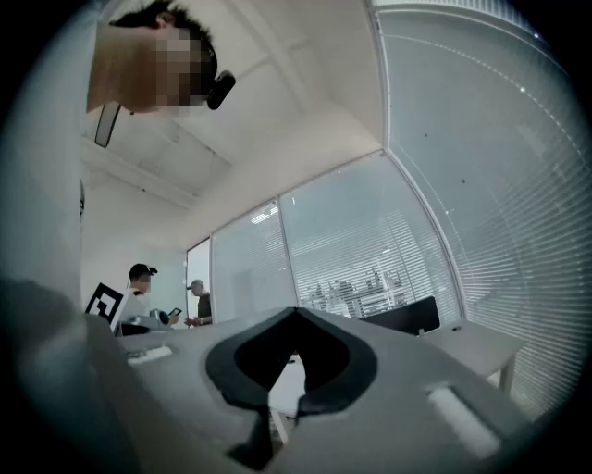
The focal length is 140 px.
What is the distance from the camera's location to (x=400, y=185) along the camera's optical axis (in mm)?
979

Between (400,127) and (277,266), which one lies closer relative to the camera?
(400,127)

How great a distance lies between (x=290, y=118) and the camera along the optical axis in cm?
188.7

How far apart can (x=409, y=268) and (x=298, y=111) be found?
2565mm

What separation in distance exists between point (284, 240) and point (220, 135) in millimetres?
1995

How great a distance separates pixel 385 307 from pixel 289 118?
8.963ft

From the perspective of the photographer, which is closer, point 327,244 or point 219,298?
point 327,244

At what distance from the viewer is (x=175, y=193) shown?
2.201 metres

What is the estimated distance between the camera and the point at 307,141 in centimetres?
156.1

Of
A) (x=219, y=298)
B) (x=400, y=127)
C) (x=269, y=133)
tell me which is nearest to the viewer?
(x=400, y=127)

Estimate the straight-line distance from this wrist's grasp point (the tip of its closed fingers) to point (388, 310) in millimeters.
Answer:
1044

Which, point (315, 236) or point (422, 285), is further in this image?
point (315, 236)

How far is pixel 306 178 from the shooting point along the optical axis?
1.402 metres

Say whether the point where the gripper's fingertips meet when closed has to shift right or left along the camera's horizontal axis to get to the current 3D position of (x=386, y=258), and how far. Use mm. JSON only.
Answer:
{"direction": "right", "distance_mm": 654}

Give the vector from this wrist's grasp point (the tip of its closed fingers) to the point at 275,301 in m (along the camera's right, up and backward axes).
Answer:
(-0.194, -0.552, -1.096)

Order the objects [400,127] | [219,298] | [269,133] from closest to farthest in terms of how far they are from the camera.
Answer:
[400,127] → [219,298] → [269,133]

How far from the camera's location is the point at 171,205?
232.7 centimetres

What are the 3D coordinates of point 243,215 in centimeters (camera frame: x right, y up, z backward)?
(-68.0, 25.4, -170.9)

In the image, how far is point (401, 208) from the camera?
36.97 inches

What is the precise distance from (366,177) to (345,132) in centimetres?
68.8

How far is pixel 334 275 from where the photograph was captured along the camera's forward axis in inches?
41.34

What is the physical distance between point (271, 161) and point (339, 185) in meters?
1.042

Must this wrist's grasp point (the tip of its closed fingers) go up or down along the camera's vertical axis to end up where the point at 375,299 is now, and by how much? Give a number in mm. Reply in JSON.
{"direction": "down", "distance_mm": 404}

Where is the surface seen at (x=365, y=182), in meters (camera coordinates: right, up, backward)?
(0.609, 0.464, -1.129)

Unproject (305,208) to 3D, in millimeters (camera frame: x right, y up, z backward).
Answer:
(82, 254, -1330)

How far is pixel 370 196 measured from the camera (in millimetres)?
1080

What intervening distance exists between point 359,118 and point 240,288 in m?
2.325
